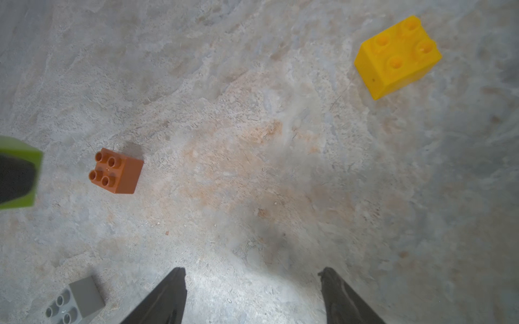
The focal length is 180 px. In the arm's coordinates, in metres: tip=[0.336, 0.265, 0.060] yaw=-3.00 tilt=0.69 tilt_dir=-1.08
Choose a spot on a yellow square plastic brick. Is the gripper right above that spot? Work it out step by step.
Yellow square plastic brick: at (396, 56)
Going straight down, the gripper lands at: (268, 254)
Offset right in the picture ≈ 0.084 m
Offset up in the picture ≈ 0.116 m
Picture right, in the arm's axes = (cos(yaw), sin(yaw)) = (cos(-3.00), sin(-3.00)) = (-0.990, -0.141)
Picture up, in the arm's axes = (-sin(yaw), cos(yaw)) = (0.141, -0.990)
Move = offset right * picture right + offset up * picture up = 0.084 * (-0.990, -0.141) + 0.116 * (0.141, -0.990) = (-0.067, -0.127) m
Goal = tip + move = (0.336, 0.265) + (-0.067, -0.127) = (0.269, 0.138) m
Distance to move = sqrt((-0.067)^2 + (-0.127)^2) = 0.144 m
Lined up (within 0.02 m)? 0.144 >= 0.02, so no
